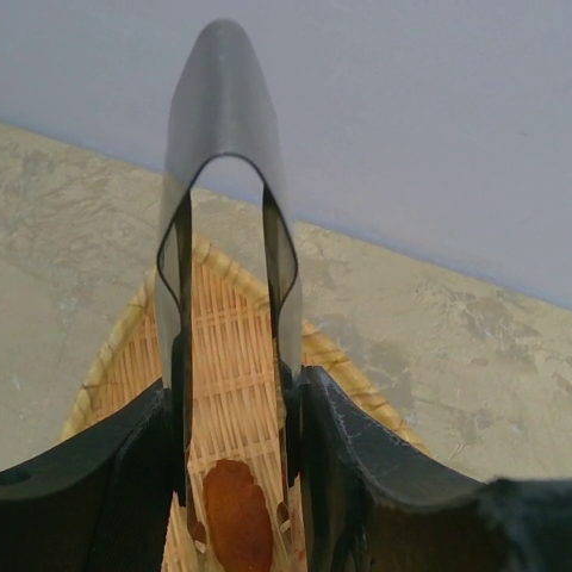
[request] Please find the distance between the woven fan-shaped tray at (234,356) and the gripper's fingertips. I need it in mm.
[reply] approximately 158 mm
